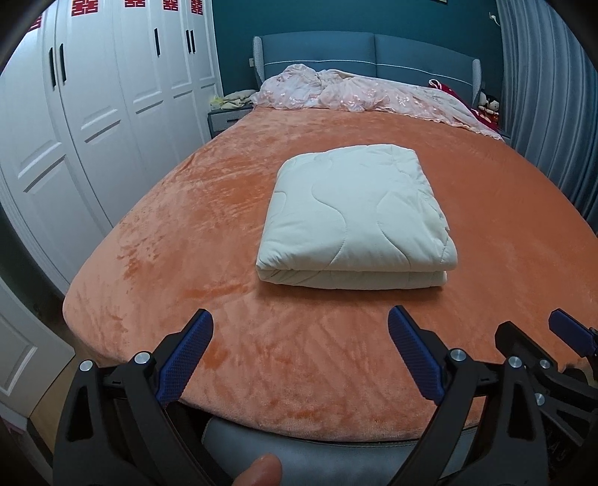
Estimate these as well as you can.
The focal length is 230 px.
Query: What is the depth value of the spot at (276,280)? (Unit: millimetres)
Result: 295
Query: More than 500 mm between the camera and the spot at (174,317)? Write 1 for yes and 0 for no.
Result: 0
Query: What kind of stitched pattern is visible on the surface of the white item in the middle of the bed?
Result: It has curved, wavy stitched lines.
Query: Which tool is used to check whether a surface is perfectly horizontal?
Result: A spirit level
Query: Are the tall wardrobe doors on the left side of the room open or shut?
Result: The wardrobe doors are shut.
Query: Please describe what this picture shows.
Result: The picture shows a bedroom in which a folded cream quilt rests on a bed with an orange cover, with white wardrobes to the left, a blue-grey curtain to the right and black gripper jaws in the foreground.
